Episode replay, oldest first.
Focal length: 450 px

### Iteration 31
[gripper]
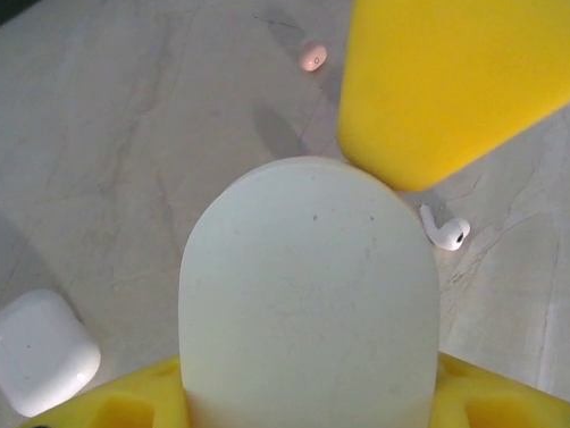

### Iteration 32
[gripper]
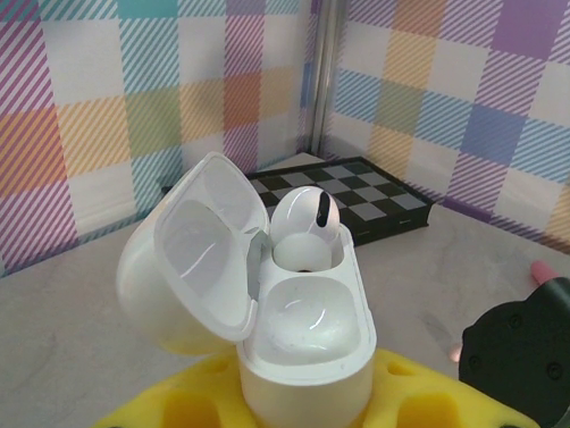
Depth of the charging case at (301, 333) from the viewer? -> ~2.7 inches
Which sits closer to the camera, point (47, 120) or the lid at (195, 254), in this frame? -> The lid at (195, 254)
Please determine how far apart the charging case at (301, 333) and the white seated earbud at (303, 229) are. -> ~0.9 inches
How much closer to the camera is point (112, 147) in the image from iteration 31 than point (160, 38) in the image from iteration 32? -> 11.0 inches
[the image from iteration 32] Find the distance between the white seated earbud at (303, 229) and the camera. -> ~3.4 inches
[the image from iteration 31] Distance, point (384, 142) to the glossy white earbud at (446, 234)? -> ~8.0 inches
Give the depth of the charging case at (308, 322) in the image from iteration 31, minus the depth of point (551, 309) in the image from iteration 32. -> -4.2 inches
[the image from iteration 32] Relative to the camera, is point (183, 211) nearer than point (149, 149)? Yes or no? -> Yes
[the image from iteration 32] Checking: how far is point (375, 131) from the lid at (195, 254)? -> ~33.0 inches
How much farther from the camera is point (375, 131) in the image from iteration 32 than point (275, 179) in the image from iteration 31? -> 31.4 inches
